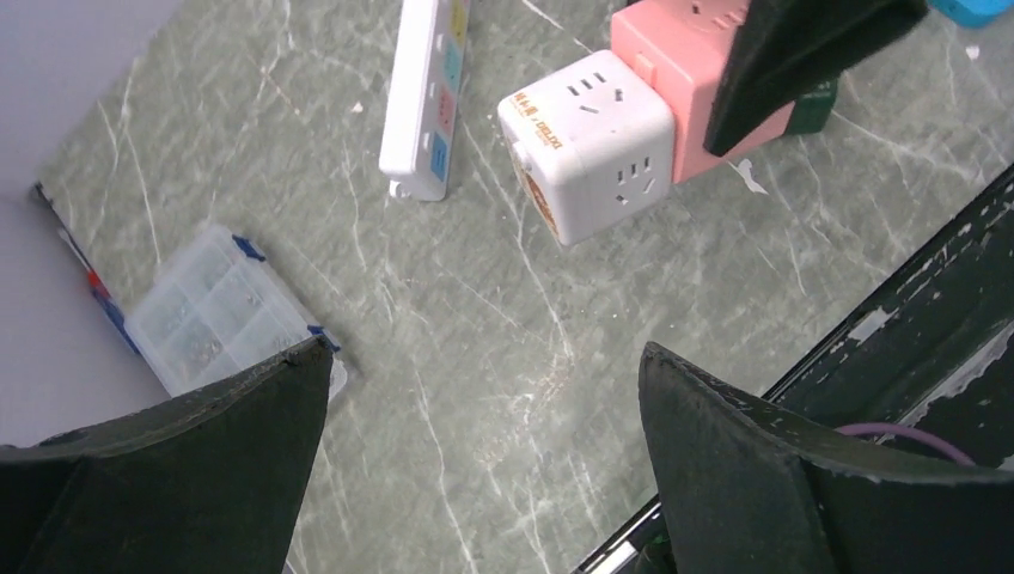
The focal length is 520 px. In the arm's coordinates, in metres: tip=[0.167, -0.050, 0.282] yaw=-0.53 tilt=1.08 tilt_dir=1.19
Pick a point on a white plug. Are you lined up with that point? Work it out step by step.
White plug: pixel (586, 122)
Spot straight below the gripper: (586, 370)
Offset right in the picture ≈ 0.026 m
Offset up in the picture ≈ 0.093 m
Picture right, in the arm's axes = (cos(yaw), sin(yaw)) = (cos(-0.53), sin(-0.53)) = (0.863, -0.506)
Picture up, in the arm's axes = (-sin(yaw), cos(yaw)) = (0.506, 0.863)
Move = offset right × picture right + offset up × picture up = 0.026 × (0.863, -0.506) + 0.093 × (0.506, 0.863) = (0.069, 0.067) m
Goal = tip + move = (0.167, -0.050) + (0.069, 0.067) = (0.236, 0.017) m
Length of the move = √(0.069² + 0.067²) = 0.096 m
Lined up (within 0.02 m)? 0.096 ≥ 0.02, so no
